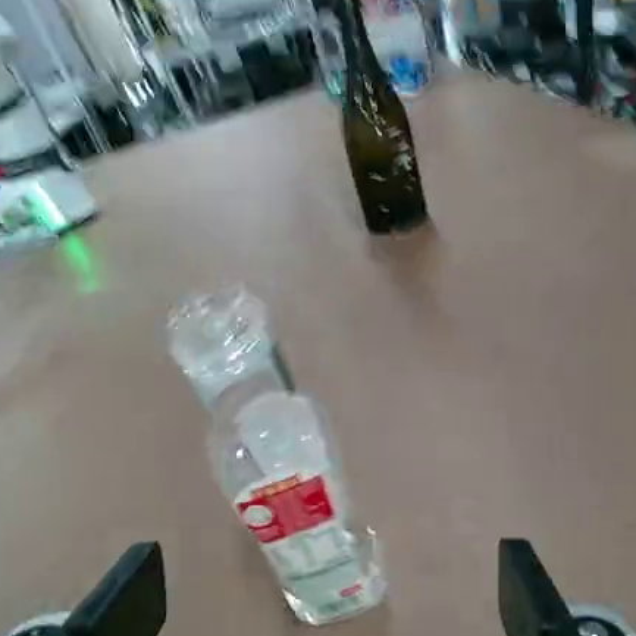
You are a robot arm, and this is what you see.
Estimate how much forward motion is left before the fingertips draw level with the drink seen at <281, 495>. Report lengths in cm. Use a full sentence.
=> Along the gripper's pointing direction, the drink seen at <281, 495> lies ahead of the fingertips by 8.5 centimeters.
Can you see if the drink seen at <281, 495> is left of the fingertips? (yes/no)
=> Yes.
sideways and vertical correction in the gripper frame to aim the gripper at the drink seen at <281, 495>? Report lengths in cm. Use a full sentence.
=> To center the drink seen at <281, 495> on the tool axis, the gripper moves 2.9 centimeters to the left and 2.0 centimeters down.
